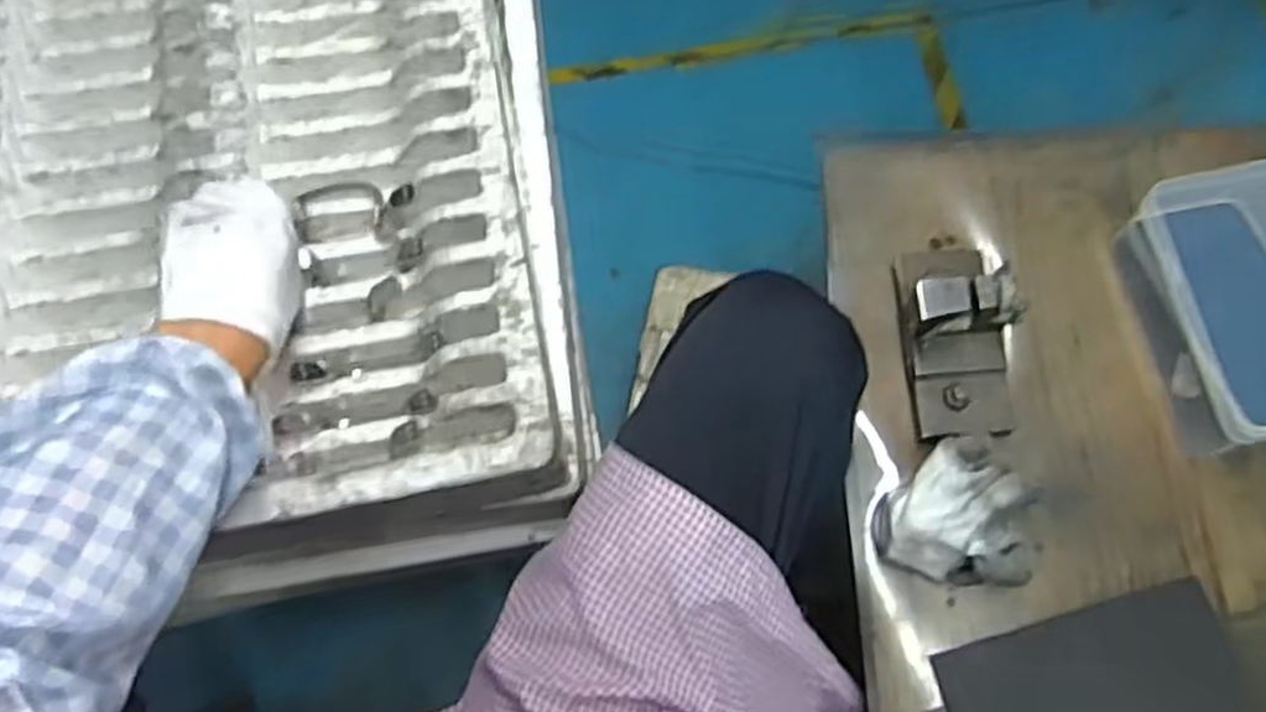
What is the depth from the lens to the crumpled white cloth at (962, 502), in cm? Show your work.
Edges: (876, 503), (1032, 502)
Actual size parallel to the image plane ~ 9.6 cm
Size in the image = sqrt((1032 - 876)**2 + (503 - 502)**2) = 156 px
Focal length ~ 900 px
Depth = focal length * actual size / size in the image = 900 * 9.6 / 156 = 55.4 cm
